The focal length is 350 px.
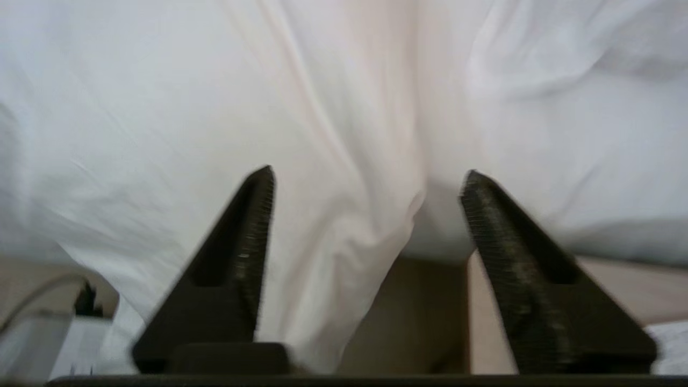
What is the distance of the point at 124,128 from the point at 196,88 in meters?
0.065

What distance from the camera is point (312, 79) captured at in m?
0.265

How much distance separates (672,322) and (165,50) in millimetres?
520

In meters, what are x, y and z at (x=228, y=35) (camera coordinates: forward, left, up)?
(0.268, 0.090, 0.123)

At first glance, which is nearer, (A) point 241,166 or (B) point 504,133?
(A) point 241,166

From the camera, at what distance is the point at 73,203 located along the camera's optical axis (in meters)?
0.286

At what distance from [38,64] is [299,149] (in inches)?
9.71

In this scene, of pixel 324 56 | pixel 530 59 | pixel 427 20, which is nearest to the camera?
pixel 324 56

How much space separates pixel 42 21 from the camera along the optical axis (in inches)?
12.29

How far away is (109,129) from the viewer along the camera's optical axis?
268mm

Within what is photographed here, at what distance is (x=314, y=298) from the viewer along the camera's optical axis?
0.313 meters

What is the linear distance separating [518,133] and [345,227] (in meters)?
0.201

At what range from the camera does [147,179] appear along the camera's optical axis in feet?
0.898

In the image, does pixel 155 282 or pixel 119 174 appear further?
pixel 155 282

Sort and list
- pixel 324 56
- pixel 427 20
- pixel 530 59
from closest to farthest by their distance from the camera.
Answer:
pixel 324 56 < pixel 530 59 < pixel 427 20

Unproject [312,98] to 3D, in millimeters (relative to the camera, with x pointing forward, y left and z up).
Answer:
(266, 25, 74)

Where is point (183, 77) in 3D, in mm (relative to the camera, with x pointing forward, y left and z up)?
(266, 125, 91)

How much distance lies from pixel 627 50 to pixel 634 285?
0.780ft

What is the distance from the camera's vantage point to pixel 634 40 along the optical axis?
0.321 metres

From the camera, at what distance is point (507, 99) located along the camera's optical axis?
13.47 inches

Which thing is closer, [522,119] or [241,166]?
[241,166]

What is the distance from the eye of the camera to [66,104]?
10.66 inches
